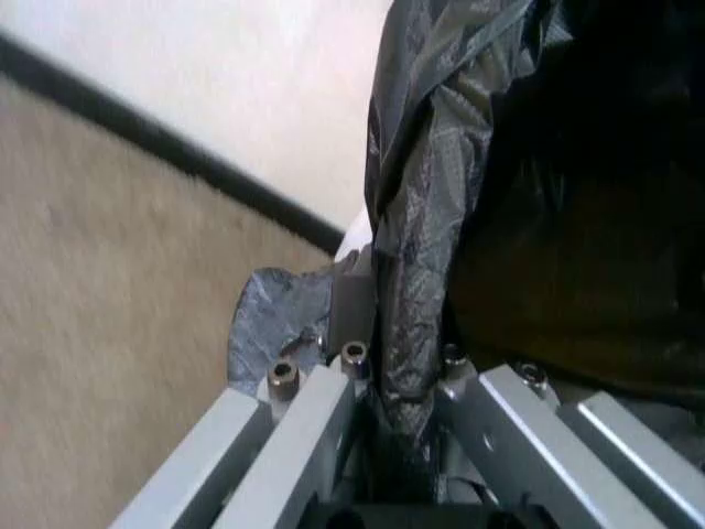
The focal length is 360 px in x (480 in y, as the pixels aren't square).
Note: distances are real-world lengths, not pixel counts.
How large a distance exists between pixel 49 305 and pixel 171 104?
241mm

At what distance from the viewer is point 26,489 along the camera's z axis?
0.343m

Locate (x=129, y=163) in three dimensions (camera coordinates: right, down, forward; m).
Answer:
(-0.316, -0.113, 0.507)

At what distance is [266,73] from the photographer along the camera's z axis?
0.455 meters

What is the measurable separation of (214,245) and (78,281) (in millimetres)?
169

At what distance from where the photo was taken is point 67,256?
0.428 meters

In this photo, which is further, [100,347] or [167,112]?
[167,112]

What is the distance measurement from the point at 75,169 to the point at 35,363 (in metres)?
0.196

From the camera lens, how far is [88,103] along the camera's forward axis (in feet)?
1.596

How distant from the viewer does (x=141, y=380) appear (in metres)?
0.427

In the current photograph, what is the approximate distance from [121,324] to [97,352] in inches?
1.36

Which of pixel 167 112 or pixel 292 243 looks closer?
pixel 167 112

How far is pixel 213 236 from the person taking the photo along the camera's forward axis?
1.774 ft

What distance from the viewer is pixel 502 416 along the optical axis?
77 millimetres

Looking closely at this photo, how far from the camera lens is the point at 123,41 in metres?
0.442

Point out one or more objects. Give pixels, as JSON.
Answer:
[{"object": "garbage bag", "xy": [431, 254]}]

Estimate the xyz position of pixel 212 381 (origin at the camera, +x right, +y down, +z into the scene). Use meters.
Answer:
(-0.182, 0.112, 0.471)

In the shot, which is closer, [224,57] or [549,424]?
[549,424]
